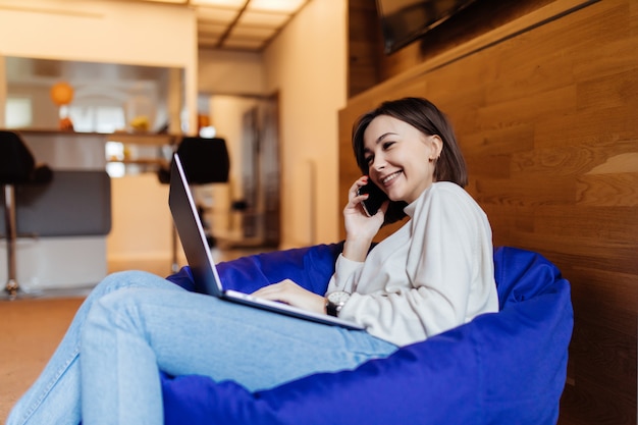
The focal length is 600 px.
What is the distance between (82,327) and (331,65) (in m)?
4.89

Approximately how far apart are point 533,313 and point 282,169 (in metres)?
6.42

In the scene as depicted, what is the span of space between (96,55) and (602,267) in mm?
5801

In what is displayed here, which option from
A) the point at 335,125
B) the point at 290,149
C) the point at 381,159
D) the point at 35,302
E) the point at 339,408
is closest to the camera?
the point at 339,408

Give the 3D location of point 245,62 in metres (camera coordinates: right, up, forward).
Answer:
(-0.99, 2.01, 8.06)

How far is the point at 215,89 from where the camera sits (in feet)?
25.5

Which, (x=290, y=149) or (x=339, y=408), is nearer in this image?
(x=339, y=408)

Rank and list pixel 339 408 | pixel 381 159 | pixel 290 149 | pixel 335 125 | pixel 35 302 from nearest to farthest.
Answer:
pixel 339 408 → pixel 381 159 → pixel 35 302 → pixel 335 125 → pixel 290 149

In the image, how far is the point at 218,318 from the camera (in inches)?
41.5

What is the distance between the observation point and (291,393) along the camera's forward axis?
102cm

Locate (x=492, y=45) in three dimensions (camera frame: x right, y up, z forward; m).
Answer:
(0.61, 0.59, 2.11)

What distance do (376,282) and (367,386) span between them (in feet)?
1.19

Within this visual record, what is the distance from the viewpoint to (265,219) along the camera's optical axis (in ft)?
26.7

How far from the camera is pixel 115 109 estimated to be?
6.33 metres

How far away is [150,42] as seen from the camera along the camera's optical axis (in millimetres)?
6320

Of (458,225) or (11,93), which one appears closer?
(458,225)

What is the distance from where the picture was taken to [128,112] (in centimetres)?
640

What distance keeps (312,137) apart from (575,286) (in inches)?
189

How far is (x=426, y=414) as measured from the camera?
3.54 feet

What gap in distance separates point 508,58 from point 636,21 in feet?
1.88

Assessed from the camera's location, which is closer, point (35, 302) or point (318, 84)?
point (35, 302)

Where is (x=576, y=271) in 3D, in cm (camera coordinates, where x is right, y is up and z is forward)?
(71, -16, 165)

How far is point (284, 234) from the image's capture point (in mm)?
7406
